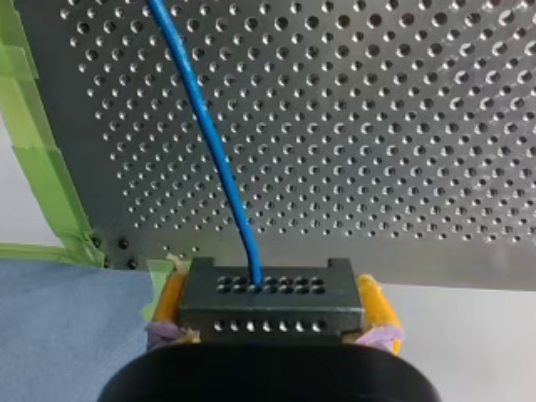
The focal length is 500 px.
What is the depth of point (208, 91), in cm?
37.6
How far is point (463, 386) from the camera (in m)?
0.648
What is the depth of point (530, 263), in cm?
45.0
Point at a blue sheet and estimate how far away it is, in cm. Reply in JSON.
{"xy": [10, 335], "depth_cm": 65.6}
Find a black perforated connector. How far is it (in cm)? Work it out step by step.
Location: (272, 312)
Endpoints: (178, 299), (360, 299)
Size in pixels = 360 − 178 = 182 px
Actual size ≈ 4.2 cm
Depth = focal length × actual size / size in pixels = 500 × 4.2 / 182 = 11.5 cm
